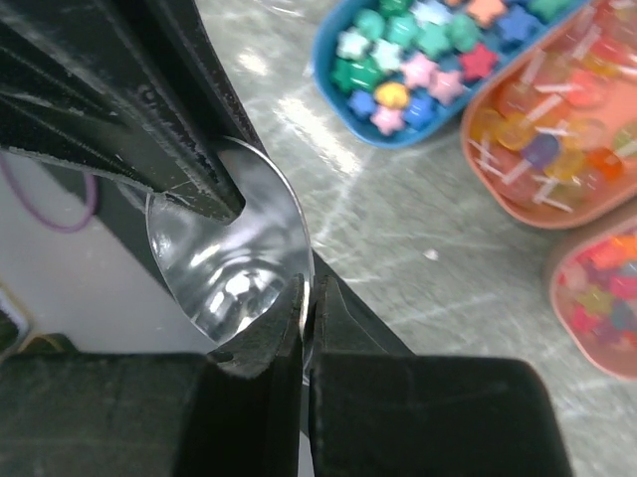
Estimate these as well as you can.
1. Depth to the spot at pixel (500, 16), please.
24.5 cm
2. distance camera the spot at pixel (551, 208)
25.4 cm
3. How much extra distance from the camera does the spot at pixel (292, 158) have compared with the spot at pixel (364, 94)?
5.2 cm
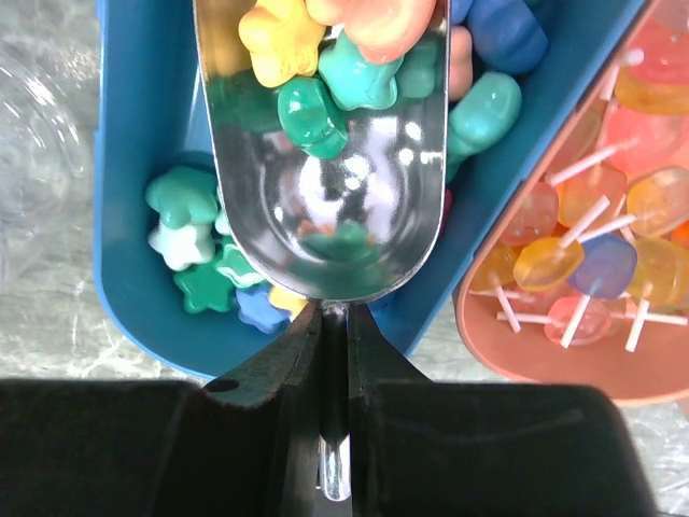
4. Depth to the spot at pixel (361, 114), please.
11.2 cm
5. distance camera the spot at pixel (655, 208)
13.7 cm
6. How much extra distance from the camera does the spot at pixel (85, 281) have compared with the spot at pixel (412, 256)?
6.9 cm
